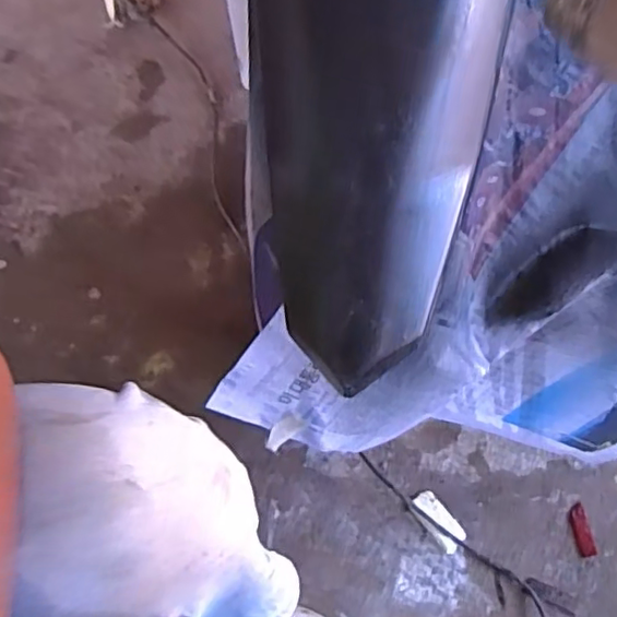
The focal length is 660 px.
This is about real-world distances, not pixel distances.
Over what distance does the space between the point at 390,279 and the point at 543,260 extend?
254mm

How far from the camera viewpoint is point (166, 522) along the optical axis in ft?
0.96

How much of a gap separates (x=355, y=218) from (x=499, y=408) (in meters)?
0.42

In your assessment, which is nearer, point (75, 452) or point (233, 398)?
point (75, 452)

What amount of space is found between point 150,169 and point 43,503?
36.89 inches

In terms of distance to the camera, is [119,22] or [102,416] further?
[119,22]

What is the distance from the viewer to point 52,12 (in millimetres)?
1409

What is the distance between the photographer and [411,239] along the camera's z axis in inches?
12.84

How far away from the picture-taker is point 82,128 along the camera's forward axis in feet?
3.98

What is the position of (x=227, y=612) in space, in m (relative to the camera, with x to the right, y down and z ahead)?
(-0.051, 0.196, 0.419)

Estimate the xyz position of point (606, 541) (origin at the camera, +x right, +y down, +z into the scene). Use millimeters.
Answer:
(367, 287, 738)

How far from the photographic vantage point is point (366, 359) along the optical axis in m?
0.32

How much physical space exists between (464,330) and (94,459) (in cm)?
33.6

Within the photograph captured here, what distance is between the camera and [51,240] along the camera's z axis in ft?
3.53

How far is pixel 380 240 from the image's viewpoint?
1.063ft

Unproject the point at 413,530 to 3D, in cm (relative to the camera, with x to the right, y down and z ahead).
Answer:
(12.8, 27.3, 77.2)

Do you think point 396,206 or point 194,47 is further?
point 194,47

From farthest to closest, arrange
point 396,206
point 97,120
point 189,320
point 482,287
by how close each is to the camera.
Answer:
1. point 97,120
2. point 189,320
3. point 482,287
4. point 396,206

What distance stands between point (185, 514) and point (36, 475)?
0.06m

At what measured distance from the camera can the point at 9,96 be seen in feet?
4.16

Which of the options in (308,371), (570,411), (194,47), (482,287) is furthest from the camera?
(194,47)

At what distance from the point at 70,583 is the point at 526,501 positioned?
0.64 metres

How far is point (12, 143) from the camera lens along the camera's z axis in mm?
1202
